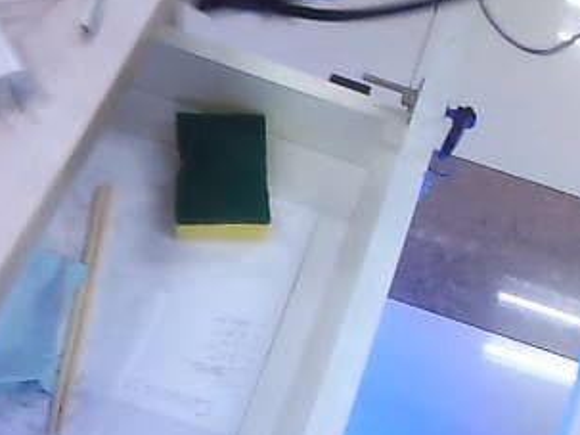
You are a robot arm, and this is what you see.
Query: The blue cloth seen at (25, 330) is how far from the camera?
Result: 59.6 cm.
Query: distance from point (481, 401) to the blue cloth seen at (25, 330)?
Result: About 81.5 cm, straight-line.
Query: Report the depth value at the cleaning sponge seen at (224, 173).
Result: 68.2 cm or so.
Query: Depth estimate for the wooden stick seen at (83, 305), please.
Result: 63.1 cm or so.
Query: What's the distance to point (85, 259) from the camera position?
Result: Point (85, 259) sits about 65.1 cm away.
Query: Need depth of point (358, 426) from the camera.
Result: Estimated at 121.1 cm.
